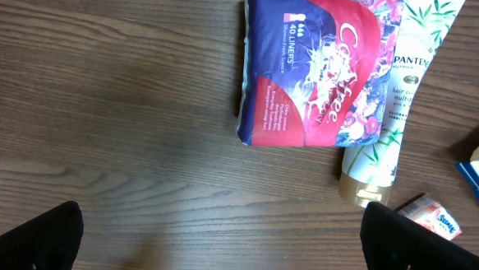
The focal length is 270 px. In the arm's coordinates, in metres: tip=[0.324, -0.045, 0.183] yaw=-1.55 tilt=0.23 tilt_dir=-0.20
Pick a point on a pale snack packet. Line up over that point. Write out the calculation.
Pale snack packet: pixel (425, 211)
Spot straight below the gripper: (206, 112)
Gap right in the picture ≈ 0.249 m
Gap up in the picture ≈ -0.111 m
Picture right, in the arm's axes = (cos(yaw), sin(yaw)) = (cos(-1.55), sin(-1.55)) = (0.021, -1.000)
Picture up, in the arm's axes = (-sin(yaw), cos(yaw)) = (1.000, 0.021)
Move = gap right × picture right + gap up × picture up = 0.249 × (0.021, -1.000) + (-0.111) × (1.000, 0.021) = (-0.106, -0.251) m
New position = tip + move = (0.324, -0.045) + (-0.106, -0.251) = (0.218, -0.296) m
Length of the move = √((-0.106)² + (-0.251)²) = 0.272 m
Lined up before moving (within 0.02 m)? 0.272 ≥ 0.02, so no
